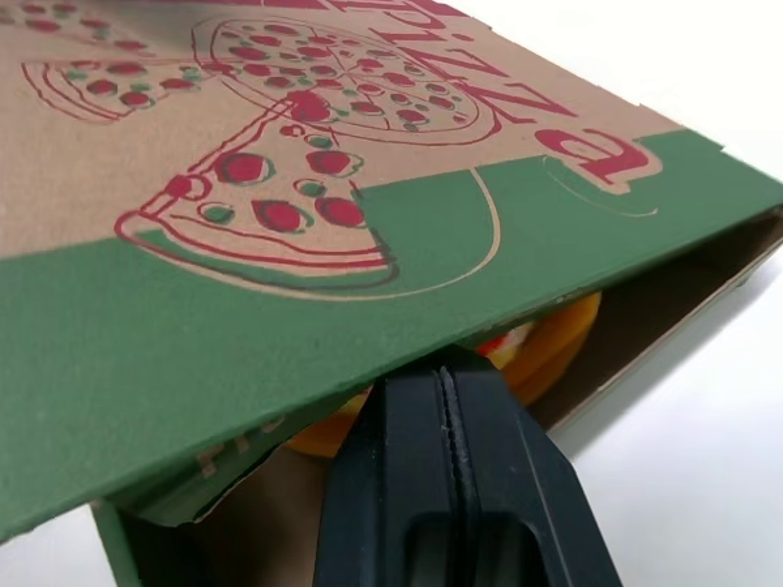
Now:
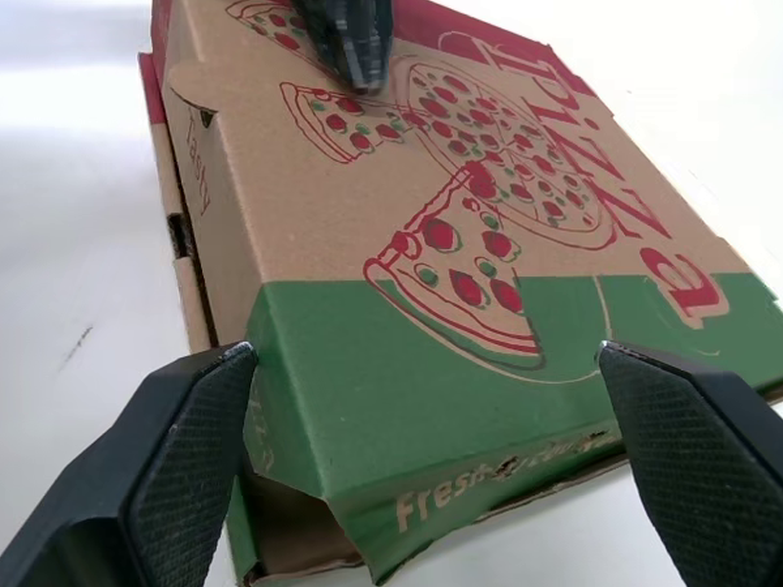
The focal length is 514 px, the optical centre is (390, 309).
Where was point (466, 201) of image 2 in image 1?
[285, 129]
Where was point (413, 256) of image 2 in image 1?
[197, 197]
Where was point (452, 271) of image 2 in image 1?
[256, 202]
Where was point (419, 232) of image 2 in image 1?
[210, 171]
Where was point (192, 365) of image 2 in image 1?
on the gripper
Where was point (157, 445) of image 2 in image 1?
on the gripper
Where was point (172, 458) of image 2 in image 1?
on the gripper
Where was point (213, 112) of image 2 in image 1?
out of view
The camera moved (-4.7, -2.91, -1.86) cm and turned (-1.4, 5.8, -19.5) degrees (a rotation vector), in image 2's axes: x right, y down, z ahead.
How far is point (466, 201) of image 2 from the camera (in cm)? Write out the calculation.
Match in image 1: (285, 129)
Lens distortion: small
With the camera's turn undone = (285, 129) rotated by (1.4, -5.8, 19.5) degrees = (300, 77)
Disparity in x = 300 - 466 = -166 px
Pixels from centre = 300 - 390 = -90 px
Depth = (focal length · move right - pixels from centre · move ahead) / disparity = (514 · (-4.7) - (-90) · (-1.86)) / (-166) = (-2415.8 - 167.4) / (-166) = -2583.2 / (-166) = 15.6 cm
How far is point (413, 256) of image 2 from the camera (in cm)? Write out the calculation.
Match in image 1: (197, 197)
Lens distortion: small
With the camera's turn undone = (197, 197) rotated by (1.4, -5.8, 19.5) degrees = (188, 109)
Disparity in x = 188 - 413 = -225 px
Pixels from centre = 188 - 390 = -202 px
Depth = (focal length · move right - pixels from centre · move ahead) / disparity = (514 · (-4.7) - (-202) · (-1.86)) / (-225) = (-2415.8 - 375.72) / (-225) = -2791.52 / (-225) = 12.4 cm
